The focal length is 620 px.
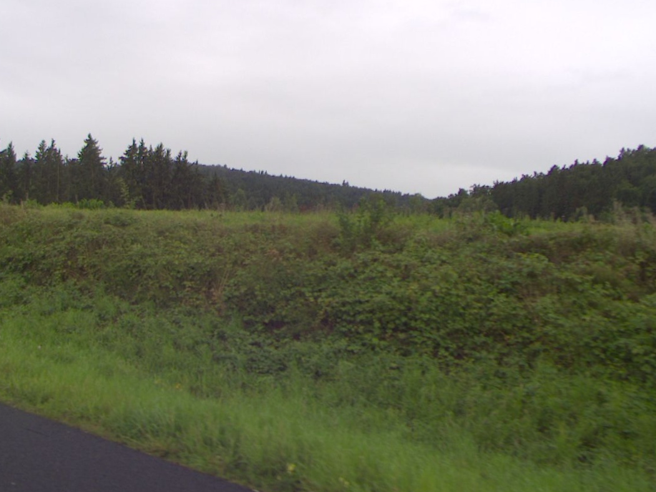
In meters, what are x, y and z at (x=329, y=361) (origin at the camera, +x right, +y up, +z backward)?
(0.01, -1.56, -8.63)

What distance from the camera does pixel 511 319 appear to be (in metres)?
8.81

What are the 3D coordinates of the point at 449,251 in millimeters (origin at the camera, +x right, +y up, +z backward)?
(1949, -96, -10571)

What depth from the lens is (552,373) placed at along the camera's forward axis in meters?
7.92

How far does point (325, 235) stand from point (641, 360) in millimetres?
5518

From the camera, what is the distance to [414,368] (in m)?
8.27

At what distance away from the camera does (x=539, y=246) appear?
10.6 meters

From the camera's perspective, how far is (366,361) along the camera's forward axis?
866cm

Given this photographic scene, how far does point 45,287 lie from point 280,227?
489cm

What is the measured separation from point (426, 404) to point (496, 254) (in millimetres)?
3707

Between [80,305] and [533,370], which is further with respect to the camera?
[80,305]

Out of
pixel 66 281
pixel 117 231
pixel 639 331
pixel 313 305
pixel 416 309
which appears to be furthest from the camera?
pixel 117 231

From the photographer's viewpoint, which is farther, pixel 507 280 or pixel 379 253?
pixel 379 253

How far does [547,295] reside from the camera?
8.99 m

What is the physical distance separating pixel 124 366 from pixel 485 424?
15.4ft

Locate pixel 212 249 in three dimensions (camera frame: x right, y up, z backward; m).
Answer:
(-2.17, -0.05, -11.42)

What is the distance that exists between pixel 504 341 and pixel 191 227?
22.3ft

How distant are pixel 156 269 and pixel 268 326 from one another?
262 centimetres

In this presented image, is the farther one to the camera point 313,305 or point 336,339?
point 313,305

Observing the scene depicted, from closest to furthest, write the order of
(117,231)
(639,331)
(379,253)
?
(639,331)
(379,253)
(117,231)

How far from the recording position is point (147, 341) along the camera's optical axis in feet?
31.0

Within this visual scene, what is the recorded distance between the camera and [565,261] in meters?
10.2

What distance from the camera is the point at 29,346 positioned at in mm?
8427
